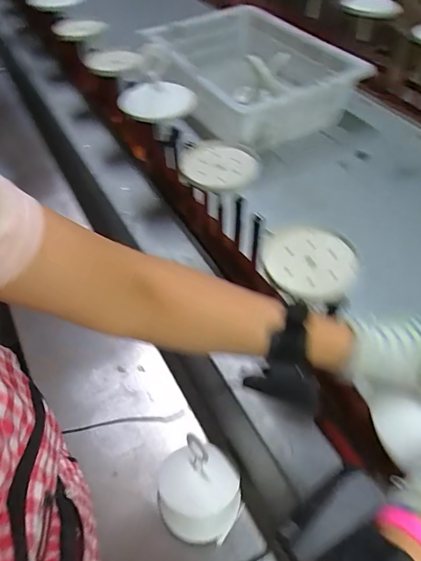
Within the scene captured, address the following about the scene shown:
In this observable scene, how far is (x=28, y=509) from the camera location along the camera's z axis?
0.279 meters

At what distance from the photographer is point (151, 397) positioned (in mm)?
736

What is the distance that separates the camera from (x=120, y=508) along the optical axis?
24.60 inches

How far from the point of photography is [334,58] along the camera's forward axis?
2.913 feet

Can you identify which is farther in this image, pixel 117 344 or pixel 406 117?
pixel 406 117

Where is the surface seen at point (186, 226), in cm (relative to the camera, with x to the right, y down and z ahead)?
(-4.5, -10.3, 75.2)

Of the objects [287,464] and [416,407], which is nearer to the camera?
[416,407]

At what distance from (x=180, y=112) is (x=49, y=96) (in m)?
0.545

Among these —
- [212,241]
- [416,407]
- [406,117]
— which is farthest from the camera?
[406,117]

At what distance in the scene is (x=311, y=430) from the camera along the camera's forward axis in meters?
0.507

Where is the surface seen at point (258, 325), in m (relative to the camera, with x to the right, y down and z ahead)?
(0.041, 0.039, 0.340)

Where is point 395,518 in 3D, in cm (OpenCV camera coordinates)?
(12.3, 15.8, 26.2)

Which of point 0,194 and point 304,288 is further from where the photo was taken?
point 304,288

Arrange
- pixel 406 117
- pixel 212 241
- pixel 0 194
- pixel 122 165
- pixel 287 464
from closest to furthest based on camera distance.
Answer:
1. pixel 0 194
2. pixel 287 464
3. pixel 212 241
4. pixel 122 165
5. pixel 406 117

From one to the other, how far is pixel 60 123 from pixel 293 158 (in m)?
0.566

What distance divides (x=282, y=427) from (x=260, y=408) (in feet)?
0.130

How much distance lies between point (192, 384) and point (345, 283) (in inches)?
15.04

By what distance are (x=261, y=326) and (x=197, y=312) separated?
0.057m

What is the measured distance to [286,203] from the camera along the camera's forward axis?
82.4 cm

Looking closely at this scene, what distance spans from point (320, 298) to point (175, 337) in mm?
177

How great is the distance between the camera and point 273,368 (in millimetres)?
374

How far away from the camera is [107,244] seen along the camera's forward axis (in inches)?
12.77

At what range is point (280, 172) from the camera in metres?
0.905
